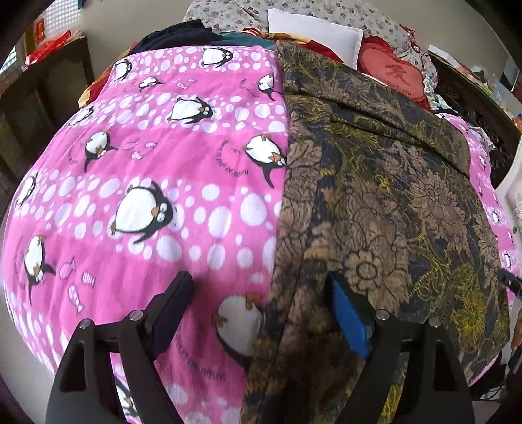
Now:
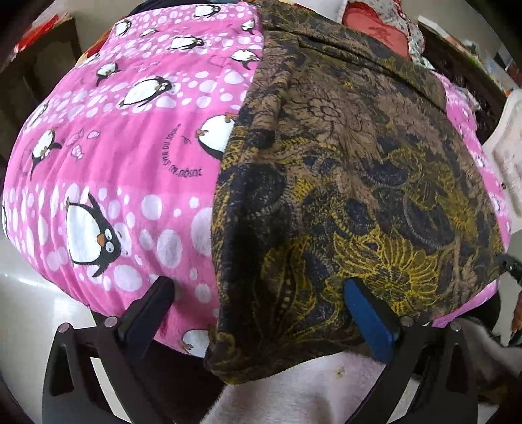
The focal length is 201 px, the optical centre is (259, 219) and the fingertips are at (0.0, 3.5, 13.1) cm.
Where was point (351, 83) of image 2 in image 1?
[386, 176]
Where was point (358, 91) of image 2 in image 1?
[393, 191]
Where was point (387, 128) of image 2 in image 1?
[420, 242]
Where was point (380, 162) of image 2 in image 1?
[407, 302]
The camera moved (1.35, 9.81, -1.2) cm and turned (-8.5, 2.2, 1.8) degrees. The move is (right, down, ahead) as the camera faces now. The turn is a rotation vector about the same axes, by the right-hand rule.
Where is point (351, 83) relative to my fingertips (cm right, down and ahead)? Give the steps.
Match in image 1: (386, 176)
Lens distortion: too large to triangulate
Depth by eye: about 19.6 cm
Right of the camera: about 11.8 cm
Down from the camera: about -17.7 cm
Offset = (right, down, depth) - fingertips = (11.8, -17.7, 19.6) - (0.0, 3.5, 13.1) = (11.8, -21.2, 6.5) cm
If I closed now, would that point be between the fingertips? no
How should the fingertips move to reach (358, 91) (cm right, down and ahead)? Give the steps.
Match in image 1: (393, 191)
Lens distortion: too large to triangulate
Depth by eye: about 19.0 cm
Right of the camera: about 12.2 cm
Down from the camera: about -15.8 cm
Offset = (right, down, depth) - fingertips = (12.2, -15.8, 19.0) - (0.0, 3.5, 13.1) = (12.2, -19.3, 5.9) cm
If I closed now, would that point be between the fingertips? no
